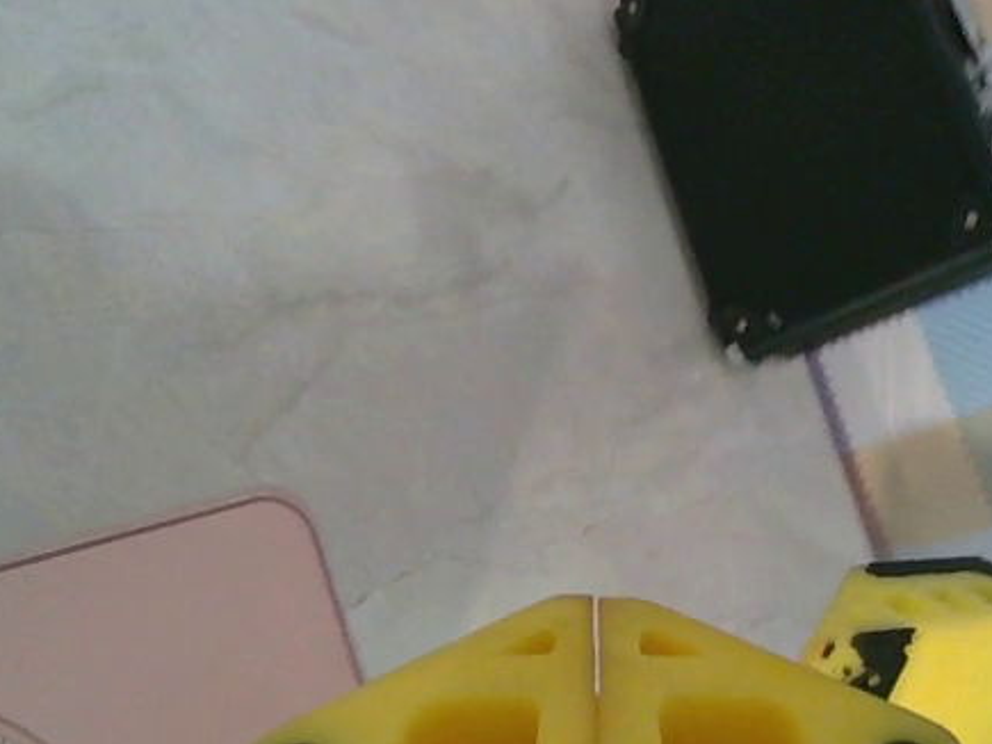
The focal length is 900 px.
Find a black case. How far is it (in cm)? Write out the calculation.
Pixel: (803, 55)
Edges: (660, 156), (972, 33)
Size in the image = sqrt((972 - 660)^2 + (156 - 33)^2) = 335 px
Actual size: about 21.6 cm
Distance = focal length * actual size / size in the image = 900 * 21.6 / 335 = 58.0 cm
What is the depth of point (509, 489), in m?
0.426
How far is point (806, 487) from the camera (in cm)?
64.0
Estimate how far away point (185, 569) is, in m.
0.217
